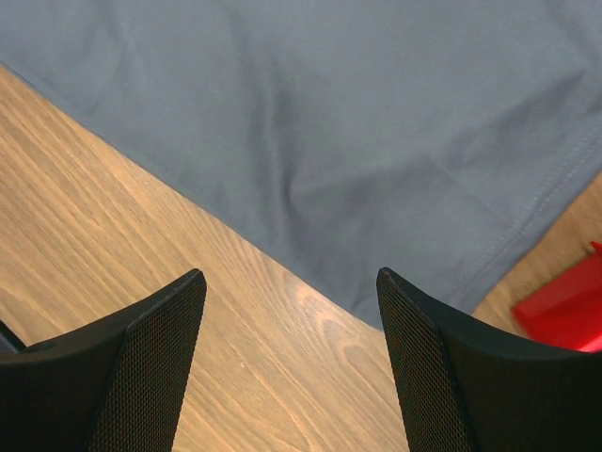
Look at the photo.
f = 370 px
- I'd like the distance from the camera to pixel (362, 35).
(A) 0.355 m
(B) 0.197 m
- (B) 0.197 m
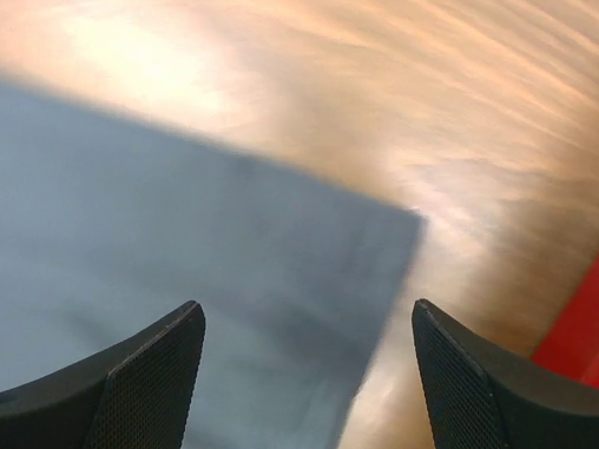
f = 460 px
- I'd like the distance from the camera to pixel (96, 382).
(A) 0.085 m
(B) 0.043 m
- (A) 0.085 m
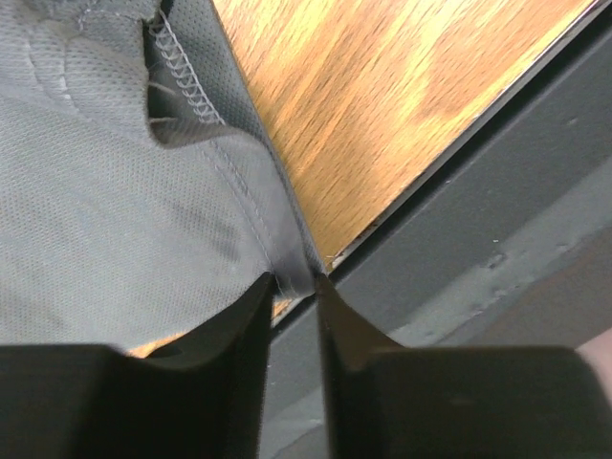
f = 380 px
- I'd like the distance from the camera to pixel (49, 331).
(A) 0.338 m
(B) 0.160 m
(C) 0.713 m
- (B) 0.160 m
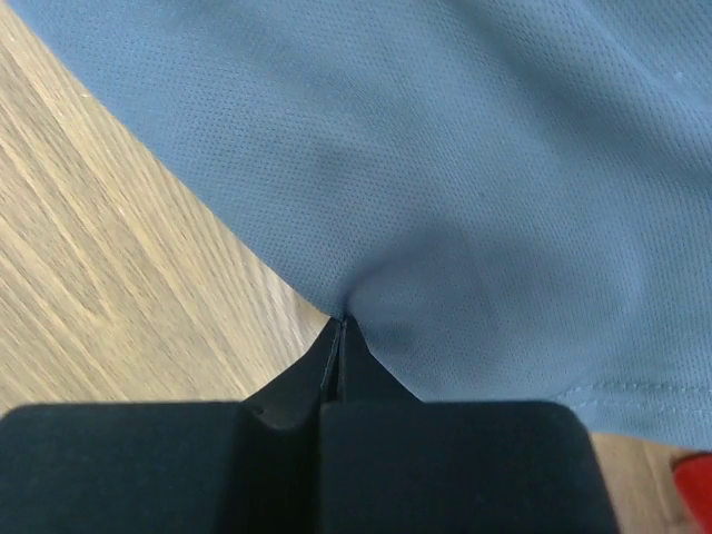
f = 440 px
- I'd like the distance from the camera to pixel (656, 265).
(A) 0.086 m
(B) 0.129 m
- (B) 0.129 m
